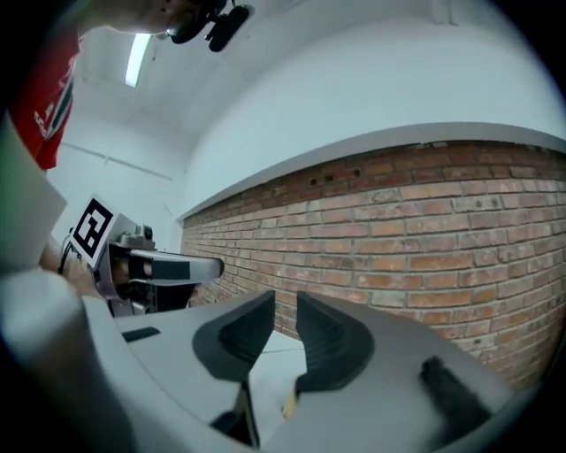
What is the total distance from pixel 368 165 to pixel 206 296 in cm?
151.6

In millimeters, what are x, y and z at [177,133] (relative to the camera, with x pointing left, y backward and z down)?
(2169, -1947, -1883)

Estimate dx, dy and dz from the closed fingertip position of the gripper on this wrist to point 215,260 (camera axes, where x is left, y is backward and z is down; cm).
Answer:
(7.3, -3.5, -1.3)

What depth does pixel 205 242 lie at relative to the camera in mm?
1227

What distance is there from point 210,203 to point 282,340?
1172mm

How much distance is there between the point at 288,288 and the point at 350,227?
0.376 meters

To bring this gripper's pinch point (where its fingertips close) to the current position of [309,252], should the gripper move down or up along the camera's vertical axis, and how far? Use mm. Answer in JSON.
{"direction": "down", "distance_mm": 60}

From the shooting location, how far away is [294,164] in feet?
1.848

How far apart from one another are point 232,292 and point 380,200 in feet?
3.214

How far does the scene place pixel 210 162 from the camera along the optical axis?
1182 millimetres

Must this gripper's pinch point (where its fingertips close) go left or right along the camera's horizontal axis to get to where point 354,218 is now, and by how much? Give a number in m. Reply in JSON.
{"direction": "right", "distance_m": 0.270}

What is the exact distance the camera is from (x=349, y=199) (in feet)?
1.611

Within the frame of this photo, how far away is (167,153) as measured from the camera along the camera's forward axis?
1.827m

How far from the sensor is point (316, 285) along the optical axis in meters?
0.505

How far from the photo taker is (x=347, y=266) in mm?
450

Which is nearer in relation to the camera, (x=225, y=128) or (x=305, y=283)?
(x=305, y=283)

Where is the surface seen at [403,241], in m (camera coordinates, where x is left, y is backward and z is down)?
(-0.393, -0.352, 0.050)

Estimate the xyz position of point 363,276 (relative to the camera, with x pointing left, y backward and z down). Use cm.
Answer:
(-27.4, -41.0, 17.7)

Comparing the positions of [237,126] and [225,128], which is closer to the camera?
[237,126]

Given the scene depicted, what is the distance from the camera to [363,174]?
1.539 feet

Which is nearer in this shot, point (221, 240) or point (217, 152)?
point (221, 240)

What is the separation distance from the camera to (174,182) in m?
1.948

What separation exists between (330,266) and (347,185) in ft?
1.098

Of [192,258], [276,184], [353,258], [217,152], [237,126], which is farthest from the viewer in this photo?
[217,152]

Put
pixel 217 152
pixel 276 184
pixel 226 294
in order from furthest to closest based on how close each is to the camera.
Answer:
pixel 217 152 > pixel 226 294 > pixel 276 184

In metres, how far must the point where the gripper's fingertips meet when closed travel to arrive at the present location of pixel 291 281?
0.510

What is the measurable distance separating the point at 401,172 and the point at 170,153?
125.67 inches
